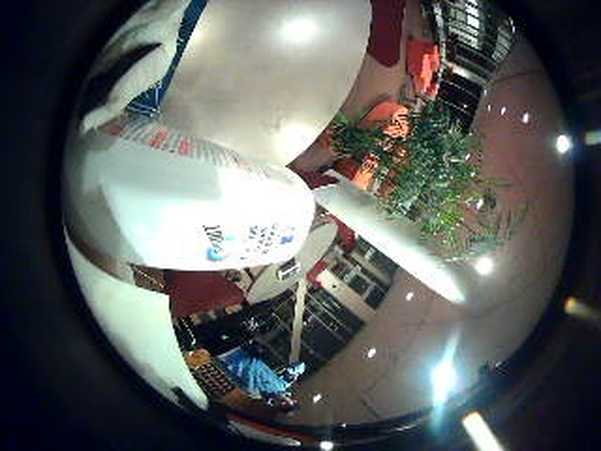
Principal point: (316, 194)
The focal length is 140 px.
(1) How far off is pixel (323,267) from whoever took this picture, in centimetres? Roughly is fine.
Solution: 255
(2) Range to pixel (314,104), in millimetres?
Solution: 361
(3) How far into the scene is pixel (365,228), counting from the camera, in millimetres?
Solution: 1567
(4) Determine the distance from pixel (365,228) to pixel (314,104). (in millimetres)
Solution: 1507
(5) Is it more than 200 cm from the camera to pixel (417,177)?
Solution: No.
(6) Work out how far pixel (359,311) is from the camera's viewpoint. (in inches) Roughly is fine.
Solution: 135
